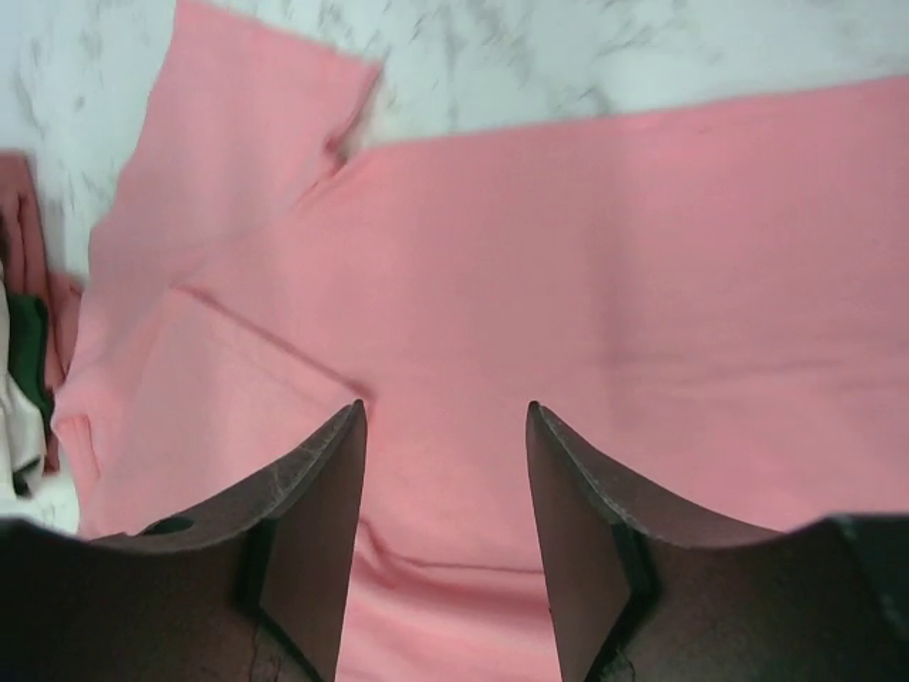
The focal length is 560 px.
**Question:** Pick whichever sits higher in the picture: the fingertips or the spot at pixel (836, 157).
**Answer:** the spot at pixel (836, 157)

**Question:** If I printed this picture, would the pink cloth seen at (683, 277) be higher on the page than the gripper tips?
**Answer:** yep

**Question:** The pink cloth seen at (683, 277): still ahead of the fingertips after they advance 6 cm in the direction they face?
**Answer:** yep

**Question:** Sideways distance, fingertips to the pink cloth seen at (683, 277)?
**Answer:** 10.8 cm right

